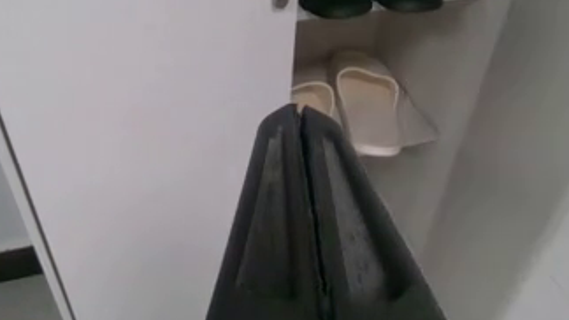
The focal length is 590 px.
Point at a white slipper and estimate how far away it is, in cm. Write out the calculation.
Location: (366, 87)
Opposite edges: (342, 110), (400, 95)
Apparent span = sqrt((400 - 342)^2 + (110 - 95)^2) = 60 px
True span: about 8.2 cm
Distance from the camera = focal length * true span / apparent span = 590 * 8.2 / 60 = 80.6 cm
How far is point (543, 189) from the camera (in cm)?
63.5
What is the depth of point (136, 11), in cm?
41.7
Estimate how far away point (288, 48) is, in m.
0.479
